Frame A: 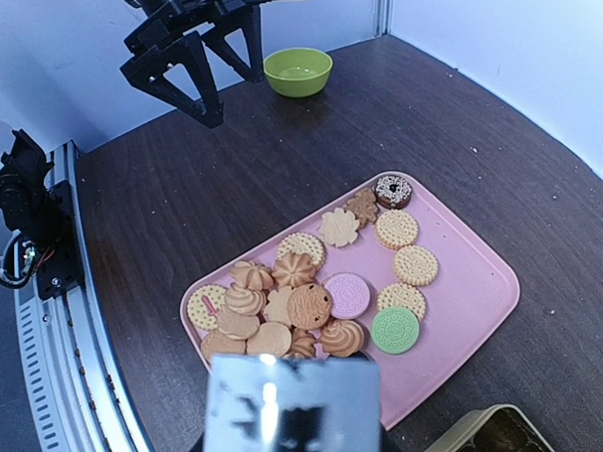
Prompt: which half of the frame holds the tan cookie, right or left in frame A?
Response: right

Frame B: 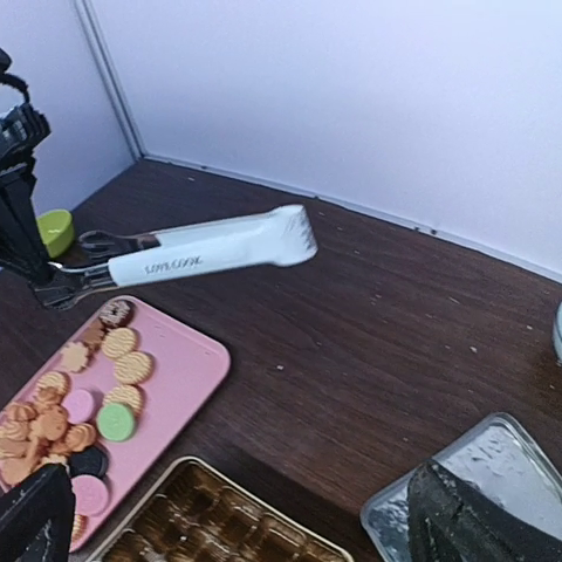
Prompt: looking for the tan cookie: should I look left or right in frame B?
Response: left

